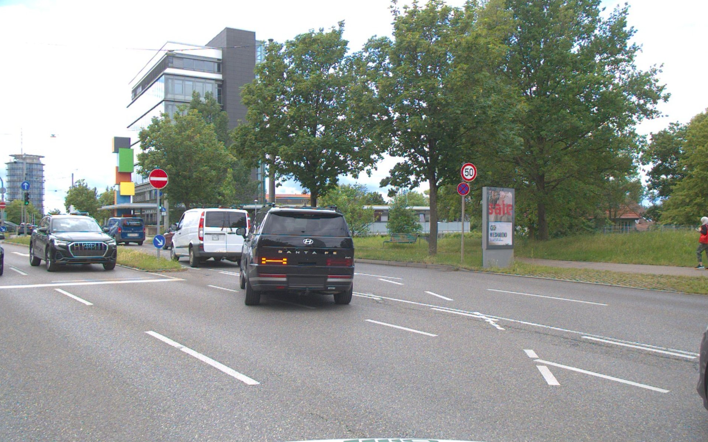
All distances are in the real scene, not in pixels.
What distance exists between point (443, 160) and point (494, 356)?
1613cm

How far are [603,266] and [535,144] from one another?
810 cm

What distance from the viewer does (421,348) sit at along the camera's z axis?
7.10 meters

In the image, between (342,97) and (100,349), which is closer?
(100,349)

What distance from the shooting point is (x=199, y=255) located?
19364mm

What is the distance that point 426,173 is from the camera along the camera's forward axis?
23064 millimetres

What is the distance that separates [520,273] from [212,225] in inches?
380

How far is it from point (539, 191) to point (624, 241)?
5754 millimetres

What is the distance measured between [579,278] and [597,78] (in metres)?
11.2

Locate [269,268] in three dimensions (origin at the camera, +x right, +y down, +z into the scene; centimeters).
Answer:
(-133, 71, 946)

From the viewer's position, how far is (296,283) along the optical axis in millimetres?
9439

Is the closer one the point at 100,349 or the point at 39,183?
the point at 100,349

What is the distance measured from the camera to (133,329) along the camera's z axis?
8139mm

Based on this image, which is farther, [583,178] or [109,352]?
[583,178]

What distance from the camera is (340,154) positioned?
1168 inches

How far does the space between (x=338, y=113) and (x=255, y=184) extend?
1692 inches

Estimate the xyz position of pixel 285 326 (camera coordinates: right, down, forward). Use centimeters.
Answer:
(-96, 142, 851)

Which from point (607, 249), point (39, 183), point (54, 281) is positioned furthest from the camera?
point (39, 183)

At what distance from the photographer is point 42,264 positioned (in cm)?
1968

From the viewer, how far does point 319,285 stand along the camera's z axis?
31.5 ft

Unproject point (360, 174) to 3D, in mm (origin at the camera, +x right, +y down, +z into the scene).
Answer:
(360, -2336, 31855)

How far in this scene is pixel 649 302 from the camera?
1211 centimetres

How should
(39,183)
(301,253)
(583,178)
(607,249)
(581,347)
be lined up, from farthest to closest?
(39,183) → (583,178) → (607,249) → (301,253) → (581,347)
